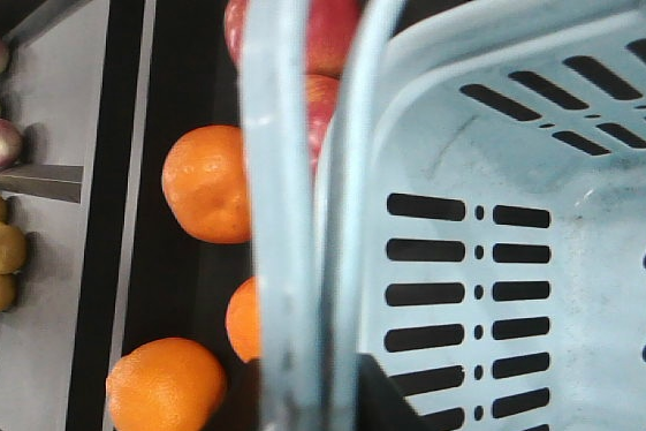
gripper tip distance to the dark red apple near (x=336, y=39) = 29.6 cm
